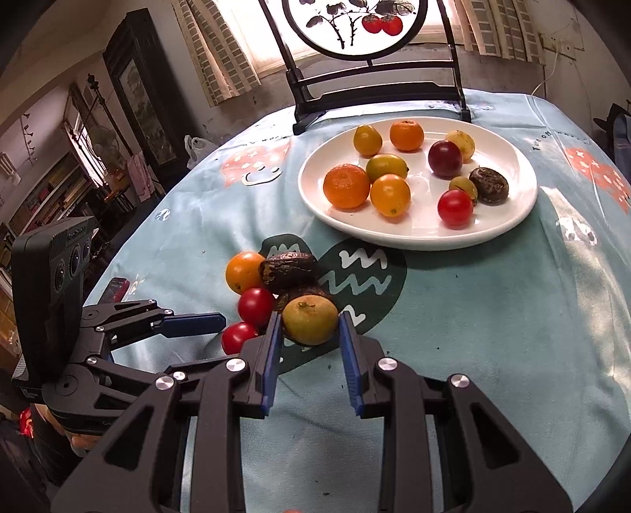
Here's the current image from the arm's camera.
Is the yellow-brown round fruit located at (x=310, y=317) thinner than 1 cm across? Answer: No.
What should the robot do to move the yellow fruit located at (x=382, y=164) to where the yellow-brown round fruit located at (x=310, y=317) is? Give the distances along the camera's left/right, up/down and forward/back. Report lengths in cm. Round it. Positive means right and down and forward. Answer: (-7, 12, -10)
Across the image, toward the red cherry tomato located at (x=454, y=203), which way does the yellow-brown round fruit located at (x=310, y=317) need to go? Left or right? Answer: right
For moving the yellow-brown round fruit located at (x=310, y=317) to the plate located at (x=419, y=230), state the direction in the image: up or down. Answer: up
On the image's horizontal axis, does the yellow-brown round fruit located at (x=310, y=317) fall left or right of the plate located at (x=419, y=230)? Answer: left
